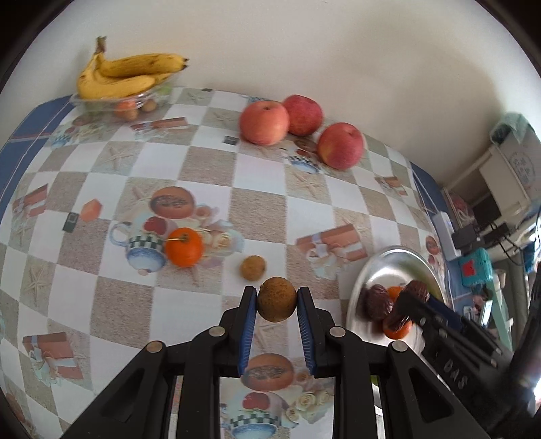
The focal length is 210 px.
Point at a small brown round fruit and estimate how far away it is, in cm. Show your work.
Position in the image: (277, 298)
Endpoints: (276, 276), (276, 322)
Apparent size = 322 - 276 = 46 px
Physical size: about 2.6 cm
Distance = focal length * physical size / apparent size = 210 * 2.6 / 46 = 11.9 cm
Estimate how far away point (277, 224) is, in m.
0.236
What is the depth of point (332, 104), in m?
0.363
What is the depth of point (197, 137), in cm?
25.5
